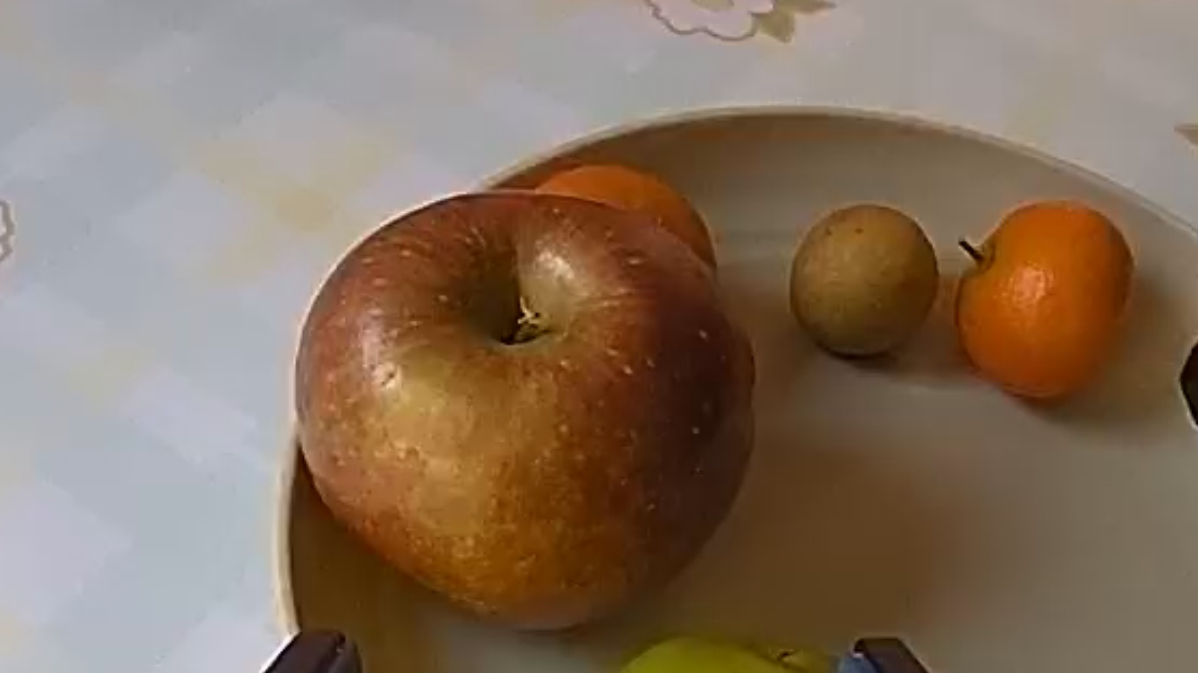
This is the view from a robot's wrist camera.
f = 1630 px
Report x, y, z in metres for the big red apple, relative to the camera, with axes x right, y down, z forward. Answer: [-0.008, 0.020, 0.212]
